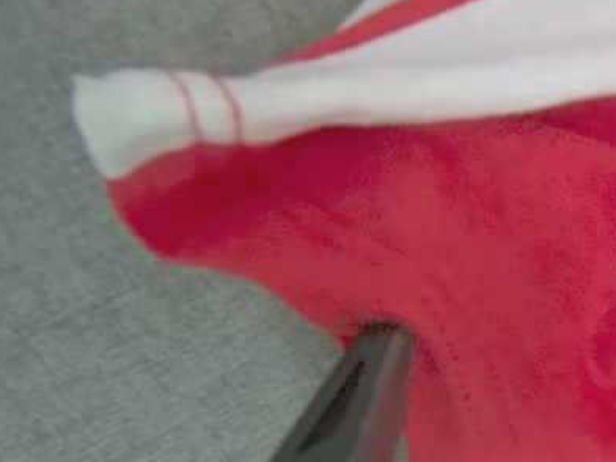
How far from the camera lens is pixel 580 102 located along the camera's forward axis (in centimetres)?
13.8

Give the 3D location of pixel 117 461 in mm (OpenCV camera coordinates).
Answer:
(-34, 43, 156)

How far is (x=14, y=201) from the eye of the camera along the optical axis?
149 millimetres

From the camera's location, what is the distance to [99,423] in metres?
0.15

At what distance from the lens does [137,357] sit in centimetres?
15.4

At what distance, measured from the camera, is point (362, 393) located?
0.09 metres

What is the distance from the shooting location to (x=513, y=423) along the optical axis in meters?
0.14

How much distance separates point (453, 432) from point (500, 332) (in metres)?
0.02

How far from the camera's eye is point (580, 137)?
0.14 m

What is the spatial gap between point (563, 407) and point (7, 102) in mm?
111

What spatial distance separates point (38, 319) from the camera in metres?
0.15

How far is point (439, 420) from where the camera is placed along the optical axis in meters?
0.14

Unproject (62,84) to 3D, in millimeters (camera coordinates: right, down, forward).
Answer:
(-39, -24, 148)

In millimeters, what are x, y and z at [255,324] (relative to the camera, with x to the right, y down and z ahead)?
(-9, 18, 154)
